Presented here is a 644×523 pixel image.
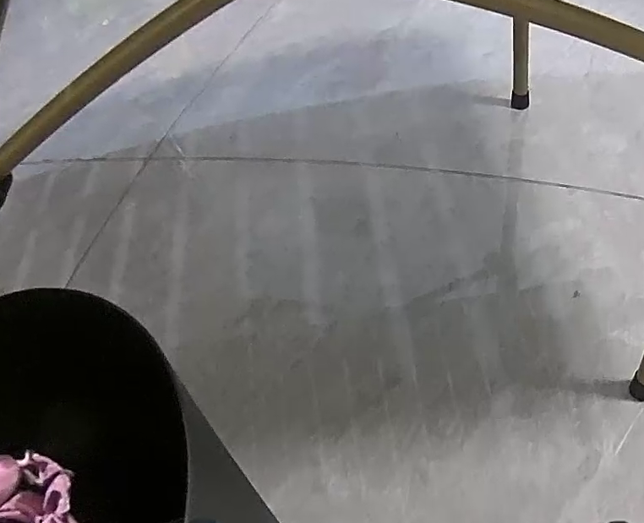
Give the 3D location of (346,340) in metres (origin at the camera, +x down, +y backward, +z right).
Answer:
(0.072, -0.575, 0.022)

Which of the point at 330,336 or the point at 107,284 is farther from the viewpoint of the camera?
the point at 107,284

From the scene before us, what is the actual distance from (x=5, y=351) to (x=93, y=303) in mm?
81

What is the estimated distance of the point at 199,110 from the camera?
2.937ft

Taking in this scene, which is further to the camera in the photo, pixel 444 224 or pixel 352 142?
pixel 352 142

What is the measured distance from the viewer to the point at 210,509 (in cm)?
21.5

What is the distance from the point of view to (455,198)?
2.209ft

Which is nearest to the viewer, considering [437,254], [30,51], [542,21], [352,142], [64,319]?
[542,21]

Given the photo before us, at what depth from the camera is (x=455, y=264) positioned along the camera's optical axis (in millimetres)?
612

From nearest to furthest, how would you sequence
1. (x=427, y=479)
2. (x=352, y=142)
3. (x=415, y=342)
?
(x=427, y=479)
(x=415, y=342)
(x=352, y=142)

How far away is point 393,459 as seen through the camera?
487 mm

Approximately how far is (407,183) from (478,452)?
0.33m

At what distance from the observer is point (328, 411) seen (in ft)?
1.74

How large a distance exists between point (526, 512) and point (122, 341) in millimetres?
331

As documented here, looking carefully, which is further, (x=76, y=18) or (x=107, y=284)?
(x=76, y=18)

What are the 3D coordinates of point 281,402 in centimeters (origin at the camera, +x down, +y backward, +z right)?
(12.3, -54.5, -3.7)

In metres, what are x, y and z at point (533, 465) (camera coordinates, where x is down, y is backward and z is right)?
(0.159, -0.460, 0.167)

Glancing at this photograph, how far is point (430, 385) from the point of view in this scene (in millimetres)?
526

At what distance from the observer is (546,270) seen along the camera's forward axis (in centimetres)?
58.6

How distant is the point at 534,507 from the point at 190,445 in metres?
0.33

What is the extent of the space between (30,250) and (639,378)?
724 mm

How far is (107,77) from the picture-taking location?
26.8cm

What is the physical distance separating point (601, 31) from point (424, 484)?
0.36 meters
